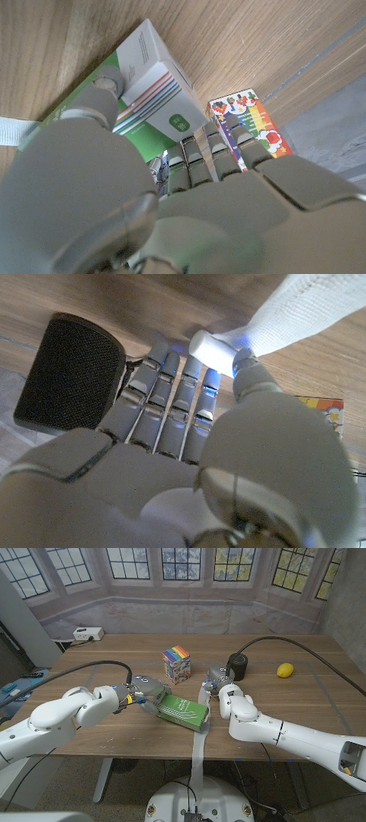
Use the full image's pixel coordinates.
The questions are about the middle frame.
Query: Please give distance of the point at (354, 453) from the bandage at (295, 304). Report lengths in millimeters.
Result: Around 466 millimeters, point to point.
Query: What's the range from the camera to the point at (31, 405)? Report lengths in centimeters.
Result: That's 13.4 centimeters.
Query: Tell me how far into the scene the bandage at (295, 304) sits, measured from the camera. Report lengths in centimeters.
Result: Maybe 9.5 centimeters.
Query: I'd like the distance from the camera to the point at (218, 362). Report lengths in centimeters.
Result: Maybe 13.3 centimeters.
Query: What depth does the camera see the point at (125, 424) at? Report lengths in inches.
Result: Looks like 3.7 inches.
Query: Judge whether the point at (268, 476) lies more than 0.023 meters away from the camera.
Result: yep
